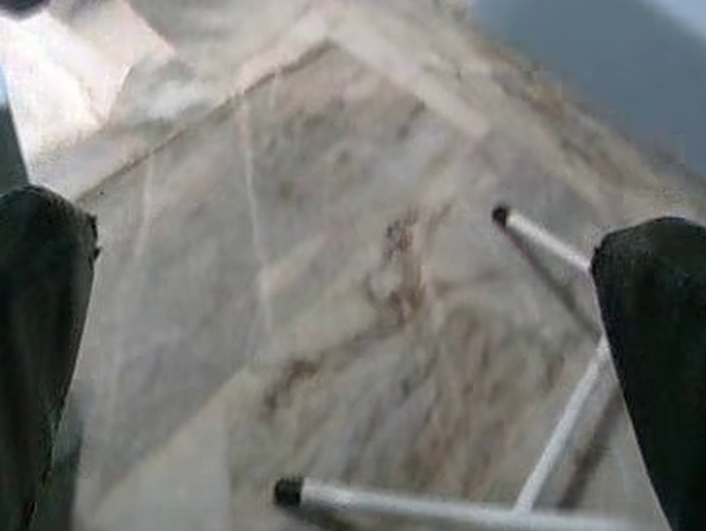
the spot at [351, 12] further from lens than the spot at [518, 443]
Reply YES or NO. YES.
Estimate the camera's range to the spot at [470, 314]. Its depth is about 104.8 centimeters.
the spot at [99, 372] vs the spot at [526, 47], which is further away Looks like the spot at [99, 372].
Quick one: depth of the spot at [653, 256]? Around 9.1 centimeters.
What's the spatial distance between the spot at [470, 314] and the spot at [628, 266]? 96.2 centimeters
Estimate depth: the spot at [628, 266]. Roughly 9.6 centimeters.
